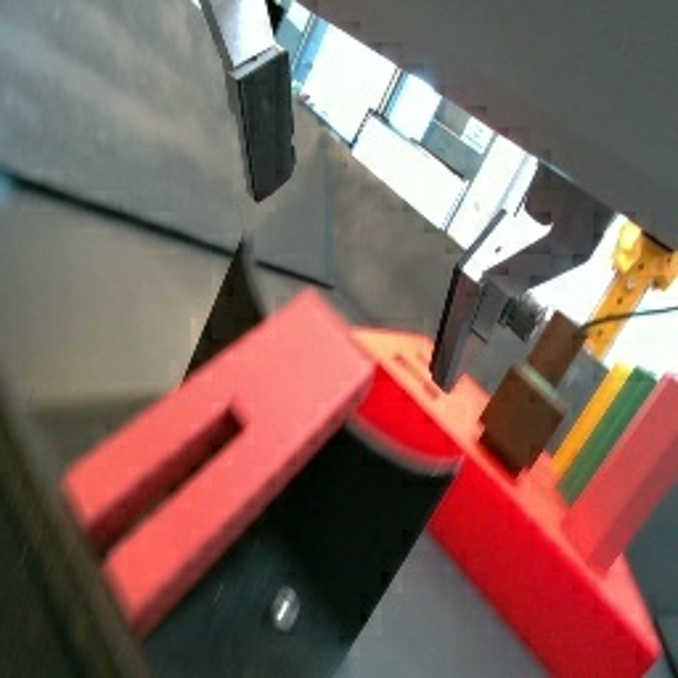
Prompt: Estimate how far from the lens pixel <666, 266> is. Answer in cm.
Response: 52.0

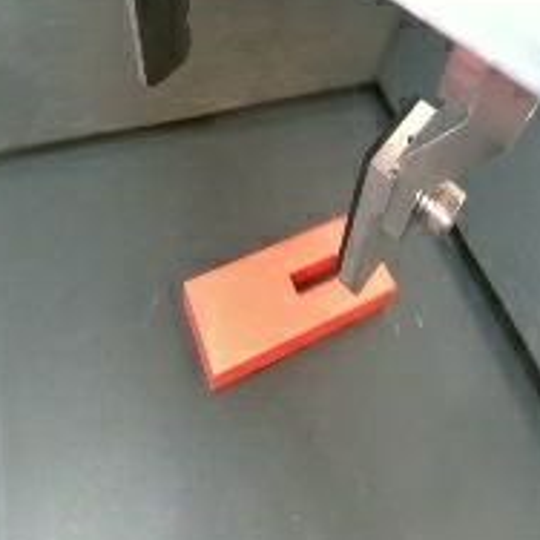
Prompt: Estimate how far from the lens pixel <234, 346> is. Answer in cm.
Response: 20.7

